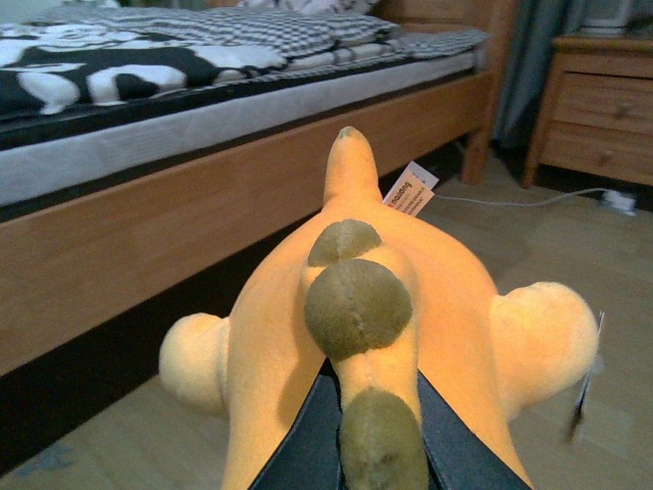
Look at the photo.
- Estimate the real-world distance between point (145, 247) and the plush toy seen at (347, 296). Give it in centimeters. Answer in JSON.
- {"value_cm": 57.2}
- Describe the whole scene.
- A soft orange plush toy with greenish patches is close to the camera, above a light-coloured floor. Behind it are a wooden bed with black and white bedding and a wooden cabinet with drawers. A white cable lies on the floor near the cabinet.
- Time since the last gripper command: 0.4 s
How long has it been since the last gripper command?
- 0.4 s
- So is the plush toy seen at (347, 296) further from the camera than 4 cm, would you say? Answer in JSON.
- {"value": true}
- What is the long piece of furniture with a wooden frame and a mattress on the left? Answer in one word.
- Bed
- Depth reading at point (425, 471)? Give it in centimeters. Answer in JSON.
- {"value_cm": 6.0}
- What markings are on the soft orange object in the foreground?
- It has dark olive-green rounded patches running down its middle.
